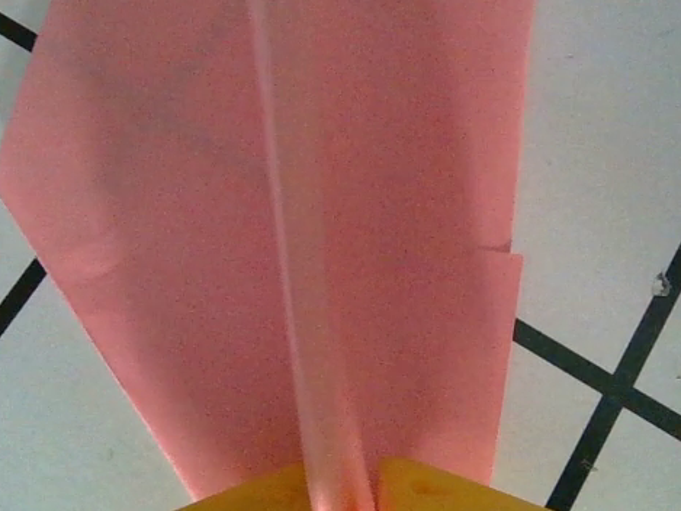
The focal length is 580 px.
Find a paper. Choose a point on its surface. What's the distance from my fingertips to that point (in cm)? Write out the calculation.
Where the fingertips would meet: pixel (350, 490), depth ≈ 9.3 cm
Paper: pixel (262, 196), depth ≈ 10.4 cm
Forward = object depth - fingertip depth = 10.4 - 9.3 = 1.1 cm
Right of the fingertips ≈ -1.6 cm
Down from the fingertips ≈ -4.9 cm
Total distance = sqrt(forward^2 + right^2 + down^2) = sqrt(1.1^2 + (-1.6)^2 + (-4.9)^2) = 5.3 cm
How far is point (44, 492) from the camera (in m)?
0.097
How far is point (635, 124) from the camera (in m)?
0.110
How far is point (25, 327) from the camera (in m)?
0.103
